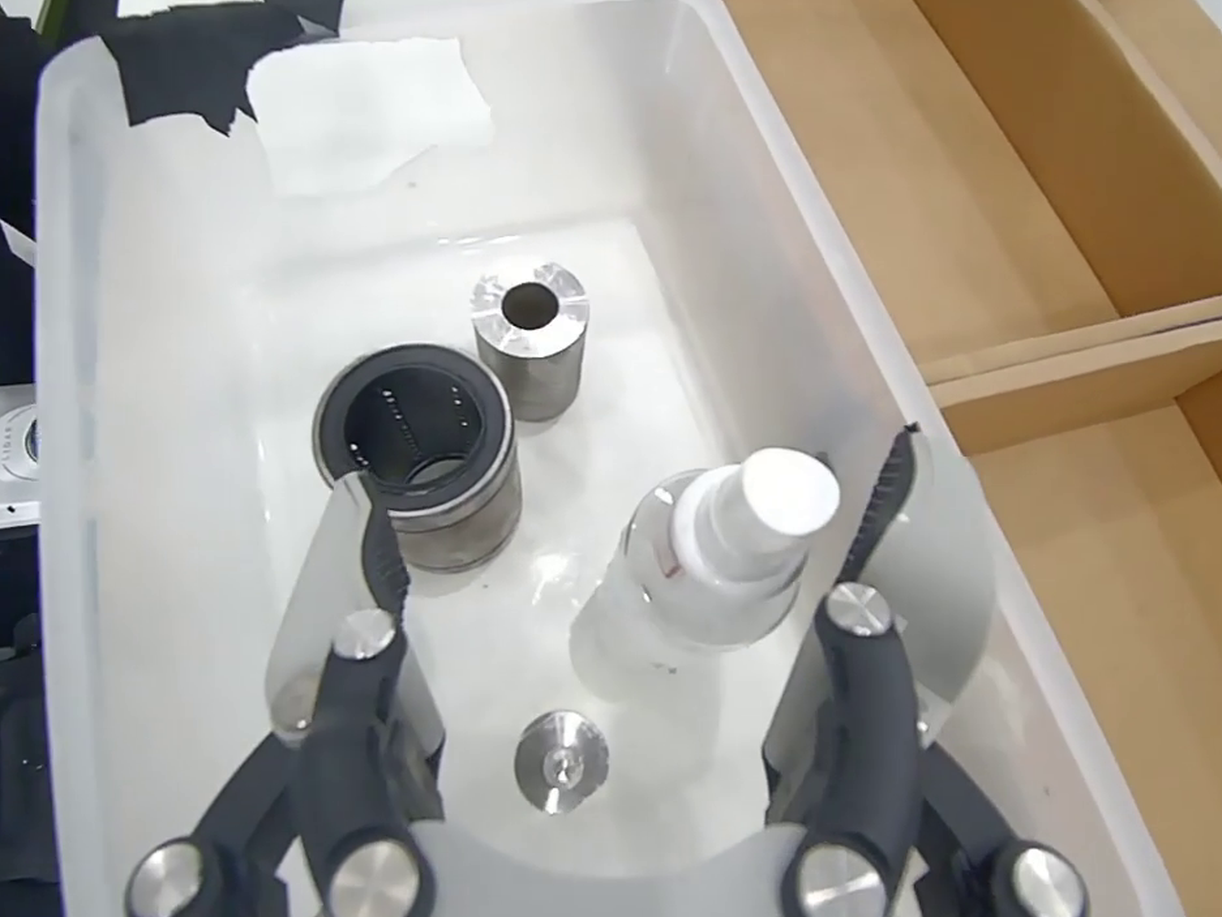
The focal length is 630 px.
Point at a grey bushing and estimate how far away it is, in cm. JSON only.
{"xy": [530, 339], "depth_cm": 19.7}
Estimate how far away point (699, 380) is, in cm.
25.4
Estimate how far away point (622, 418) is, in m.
0.246
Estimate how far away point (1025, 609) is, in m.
0.135
